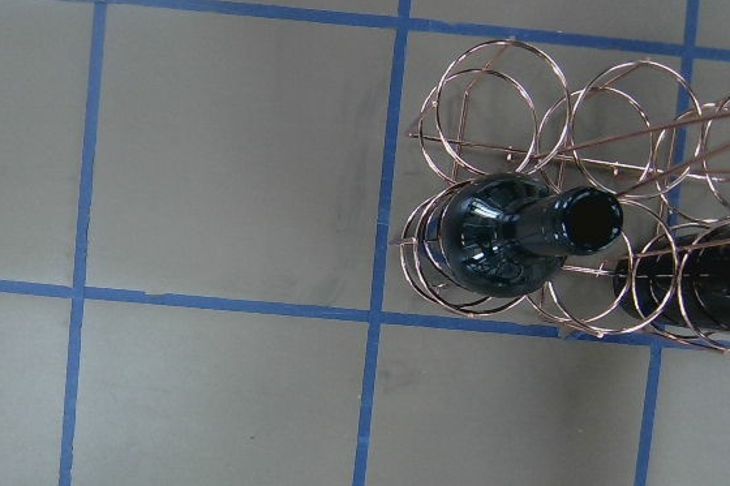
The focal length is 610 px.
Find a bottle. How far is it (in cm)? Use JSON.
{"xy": [502, 236], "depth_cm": 31.5}
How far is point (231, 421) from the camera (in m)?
0.506
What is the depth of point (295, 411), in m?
0.506
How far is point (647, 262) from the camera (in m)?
0.450
